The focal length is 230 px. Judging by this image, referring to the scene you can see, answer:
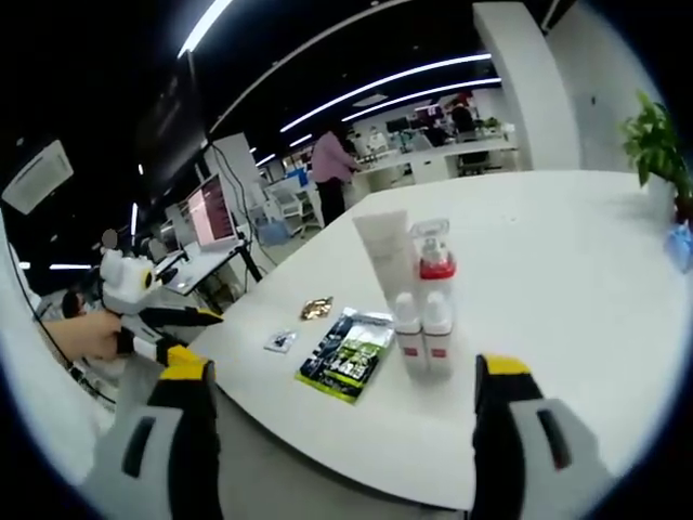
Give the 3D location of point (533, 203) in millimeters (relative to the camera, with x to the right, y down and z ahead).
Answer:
(564, -167, 489)

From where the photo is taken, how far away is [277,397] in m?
0.275

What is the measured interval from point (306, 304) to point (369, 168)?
105.21 inches

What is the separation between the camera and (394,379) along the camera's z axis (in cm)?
24.7

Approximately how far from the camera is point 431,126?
3.896 metres

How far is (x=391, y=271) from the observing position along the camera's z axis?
0.764 ft

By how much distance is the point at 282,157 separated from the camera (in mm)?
5076

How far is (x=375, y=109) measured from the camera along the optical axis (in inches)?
178.37

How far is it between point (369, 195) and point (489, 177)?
0.662m

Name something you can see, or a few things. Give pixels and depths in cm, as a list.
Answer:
- tall white tube (382, 251): 22.9 cm
- red-collared pump (434, 265): 21.0 cm

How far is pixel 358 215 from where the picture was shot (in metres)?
0.960

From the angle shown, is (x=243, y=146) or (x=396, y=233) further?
(x=243, y=146)

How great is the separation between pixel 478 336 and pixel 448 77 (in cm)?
569.9

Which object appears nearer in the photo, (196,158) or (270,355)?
(270,355)

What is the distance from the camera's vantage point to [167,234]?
4.079 feet

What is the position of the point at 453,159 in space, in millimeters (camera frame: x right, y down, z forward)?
(1284, -1178, 2291)

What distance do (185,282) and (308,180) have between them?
3699mm
